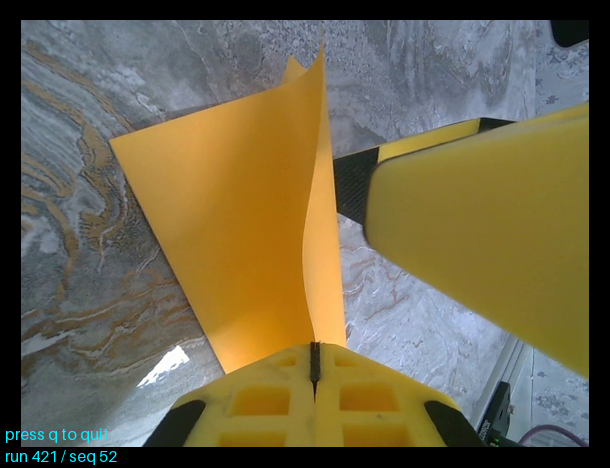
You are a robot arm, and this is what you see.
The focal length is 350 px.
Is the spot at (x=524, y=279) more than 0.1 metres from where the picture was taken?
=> Nope
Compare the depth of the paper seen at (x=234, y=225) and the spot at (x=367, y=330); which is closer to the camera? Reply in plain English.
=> The paper seen at (x=234, y=225) is nearer the lens.
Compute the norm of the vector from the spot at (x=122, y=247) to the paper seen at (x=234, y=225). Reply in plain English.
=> Roughly 0.031 metres.
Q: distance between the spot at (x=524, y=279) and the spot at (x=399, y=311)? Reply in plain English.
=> Roughly 0.161 metres.
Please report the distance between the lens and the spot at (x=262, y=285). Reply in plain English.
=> 0.113 metres, roughly.
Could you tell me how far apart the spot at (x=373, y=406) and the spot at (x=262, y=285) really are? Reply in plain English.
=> 0.054 metres
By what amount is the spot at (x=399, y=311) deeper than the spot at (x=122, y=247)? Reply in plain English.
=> The gap is 0.117 metres.
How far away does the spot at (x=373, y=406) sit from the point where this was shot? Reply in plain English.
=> I'd say 0.070 metres.
